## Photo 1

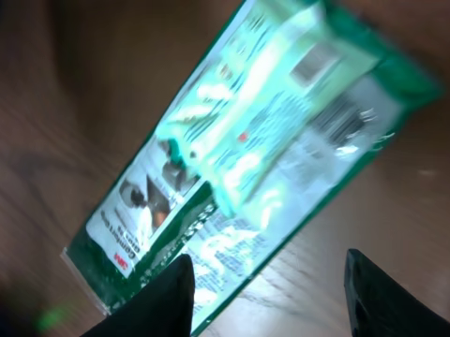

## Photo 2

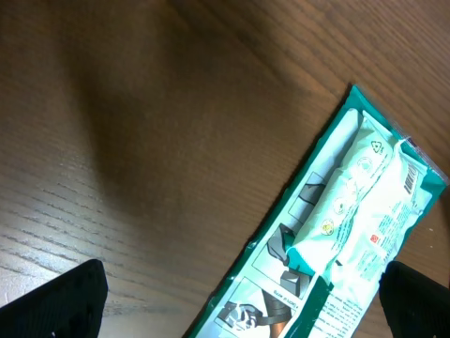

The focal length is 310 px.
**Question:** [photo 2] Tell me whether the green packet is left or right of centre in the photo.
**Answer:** Right.

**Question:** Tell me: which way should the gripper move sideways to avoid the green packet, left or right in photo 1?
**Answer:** Left.

